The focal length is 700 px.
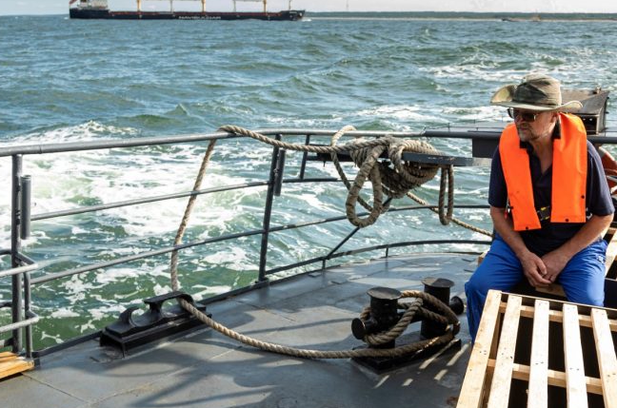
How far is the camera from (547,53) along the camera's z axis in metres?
43.4

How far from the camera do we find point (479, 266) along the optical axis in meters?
3.63

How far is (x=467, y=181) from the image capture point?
13.9 m

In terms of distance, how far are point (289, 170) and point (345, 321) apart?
1068 centimetres

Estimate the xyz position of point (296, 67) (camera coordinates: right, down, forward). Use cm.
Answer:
(-59, -684, 3492)

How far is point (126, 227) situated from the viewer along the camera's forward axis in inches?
425

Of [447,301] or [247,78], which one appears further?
[247,78]

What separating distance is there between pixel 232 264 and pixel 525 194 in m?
6.68

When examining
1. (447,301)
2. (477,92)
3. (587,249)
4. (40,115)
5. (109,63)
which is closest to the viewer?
(587,249)

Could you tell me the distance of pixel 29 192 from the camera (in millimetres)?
3234

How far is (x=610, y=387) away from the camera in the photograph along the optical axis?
203cm

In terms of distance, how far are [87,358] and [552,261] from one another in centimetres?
244

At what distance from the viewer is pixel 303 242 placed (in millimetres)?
10766

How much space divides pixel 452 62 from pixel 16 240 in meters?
37.7

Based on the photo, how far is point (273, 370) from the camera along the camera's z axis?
369 cm

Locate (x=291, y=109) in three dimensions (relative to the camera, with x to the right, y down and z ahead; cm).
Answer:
(-55, -314, 2334)

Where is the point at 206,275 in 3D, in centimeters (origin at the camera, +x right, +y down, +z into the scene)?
(-135, 94, 931)

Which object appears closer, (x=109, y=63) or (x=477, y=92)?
(x=477, y=92)

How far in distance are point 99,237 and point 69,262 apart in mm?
1102

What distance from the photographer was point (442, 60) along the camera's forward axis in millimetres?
39454

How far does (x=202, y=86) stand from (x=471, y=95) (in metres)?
10.7

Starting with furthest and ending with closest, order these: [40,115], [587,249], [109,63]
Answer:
[109,63]
[40,115]
[587,249]

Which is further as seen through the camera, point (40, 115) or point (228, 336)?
point (40, 115)
